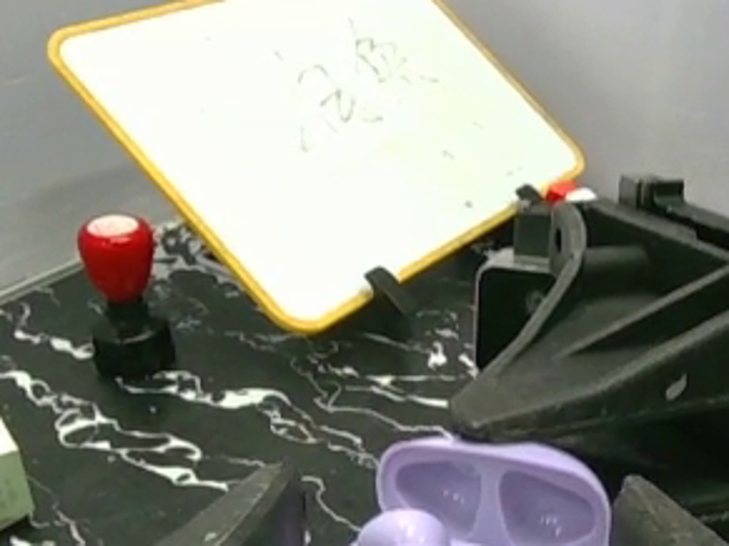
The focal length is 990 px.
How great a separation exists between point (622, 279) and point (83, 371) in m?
0.345

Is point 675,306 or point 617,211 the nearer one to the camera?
point 675,306

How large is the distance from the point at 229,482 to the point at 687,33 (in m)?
0.430

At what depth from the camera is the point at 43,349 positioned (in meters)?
0.537

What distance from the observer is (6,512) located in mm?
406

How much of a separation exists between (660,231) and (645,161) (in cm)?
48.5

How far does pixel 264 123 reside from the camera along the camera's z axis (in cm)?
57.0

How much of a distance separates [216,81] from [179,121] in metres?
0.042

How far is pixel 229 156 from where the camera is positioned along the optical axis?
543 millimetres

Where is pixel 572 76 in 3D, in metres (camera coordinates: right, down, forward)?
(0.153, -0.143, 0.725)

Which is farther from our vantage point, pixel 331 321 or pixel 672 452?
pixel 331 321

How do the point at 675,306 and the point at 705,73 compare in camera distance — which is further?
the point at 705,73

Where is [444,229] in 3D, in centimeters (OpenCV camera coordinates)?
(4.8, -2.5, 57.7)

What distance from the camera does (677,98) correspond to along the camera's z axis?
0.673 metres

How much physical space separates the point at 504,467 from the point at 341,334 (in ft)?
1.217

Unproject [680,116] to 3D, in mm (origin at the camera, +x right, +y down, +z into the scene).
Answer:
(219, -108, 676)

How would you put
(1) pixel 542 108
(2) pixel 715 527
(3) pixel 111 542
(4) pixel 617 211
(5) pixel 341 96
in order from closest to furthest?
(2) pixel 715 527 → (4) pixel 617 211 → (3) pixel 111 542 → (5) pixel 341 96 → (1) pixel 542 108

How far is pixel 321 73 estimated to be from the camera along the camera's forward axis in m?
0.618

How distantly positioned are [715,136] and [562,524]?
551 mm

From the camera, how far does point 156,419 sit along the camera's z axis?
478mm

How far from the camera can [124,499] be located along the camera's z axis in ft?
1.400

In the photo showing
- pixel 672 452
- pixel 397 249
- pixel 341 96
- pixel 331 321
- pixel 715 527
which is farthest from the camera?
pixel 341 96

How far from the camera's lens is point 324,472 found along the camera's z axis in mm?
438
